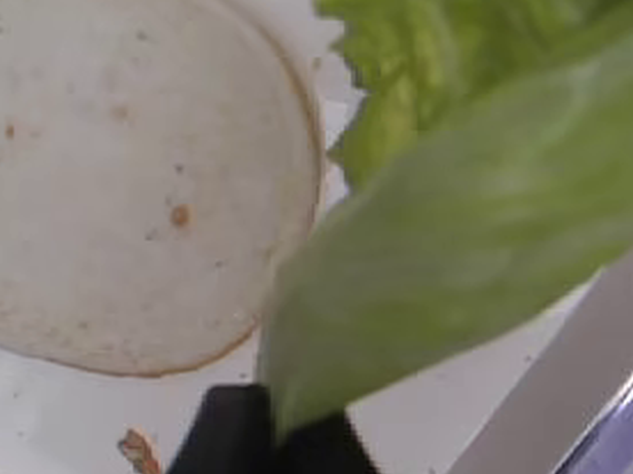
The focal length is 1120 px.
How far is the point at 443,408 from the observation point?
0.843ft

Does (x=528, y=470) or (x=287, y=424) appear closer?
(x=287, y=424)

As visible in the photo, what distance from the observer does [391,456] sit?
26.2cm

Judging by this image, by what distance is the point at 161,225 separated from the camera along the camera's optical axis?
0.23 meters

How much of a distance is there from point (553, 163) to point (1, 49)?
0.15 metres

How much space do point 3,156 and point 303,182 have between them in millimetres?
63

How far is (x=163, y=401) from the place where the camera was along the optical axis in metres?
0.26

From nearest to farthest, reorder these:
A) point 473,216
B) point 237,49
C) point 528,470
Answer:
point 473,216, point 237,49, point 528,470

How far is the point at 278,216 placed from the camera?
23.0cm

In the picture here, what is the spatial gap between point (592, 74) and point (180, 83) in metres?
0.13

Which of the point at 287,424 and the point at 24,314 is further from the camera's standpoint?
the point at 24,314

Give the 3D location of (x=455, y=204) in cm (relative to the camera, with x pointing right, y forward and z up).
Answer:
(1.3, 10.7, 0.3)

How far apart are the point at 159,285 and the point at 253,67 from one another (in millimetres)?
52

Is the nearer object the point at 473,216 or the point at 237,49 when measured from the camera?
the point at 473,216

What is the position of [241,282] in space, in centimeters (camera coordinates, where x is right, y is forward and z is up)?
(-1.6, 23.6, -1.0)

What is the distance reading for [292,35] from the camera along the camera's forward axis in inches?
9.03

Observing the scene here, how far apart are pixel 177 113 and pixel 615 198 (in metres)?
0.13

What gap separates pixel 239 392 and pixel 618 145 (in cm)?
4.5

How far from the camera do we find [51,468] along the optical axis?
0.27 meters

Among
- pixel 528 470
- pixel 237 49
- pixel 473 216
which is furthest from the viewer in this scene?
pixel 528 470

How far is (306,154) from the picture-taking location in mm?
226

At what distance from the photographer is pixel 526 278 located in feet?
0.36

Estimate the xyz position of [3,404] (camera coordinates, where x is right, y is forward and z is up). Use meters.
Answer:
(-0.074, 0.267, -0.040)
